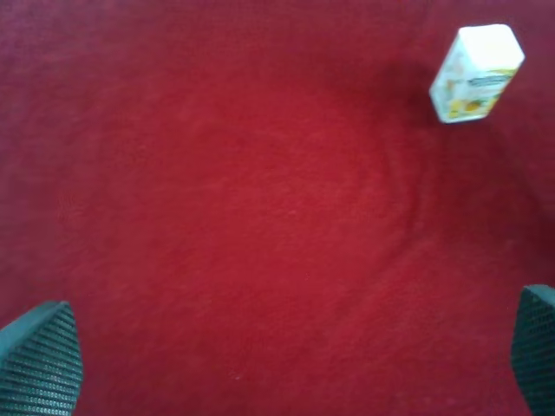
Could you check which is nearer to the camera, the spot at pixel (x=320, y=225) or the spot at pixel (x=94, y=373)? the spot at pixel (x=94, y=373)
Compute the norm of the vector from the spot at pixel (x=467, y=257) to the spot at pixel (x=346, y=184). 11.5 cm
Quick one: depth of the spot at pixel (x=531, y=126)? 49.3 cm
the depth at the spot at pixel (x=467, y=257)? 42.9 cm
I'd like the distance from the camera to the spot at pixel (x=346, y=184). 45.2 cm
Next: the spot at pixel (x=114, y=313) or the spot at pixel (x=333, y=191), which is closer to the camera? the spot at pixel (x=114, y=313)
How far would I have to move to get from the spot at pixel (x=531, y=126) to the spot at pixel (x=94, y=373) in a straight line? 42.6 cm
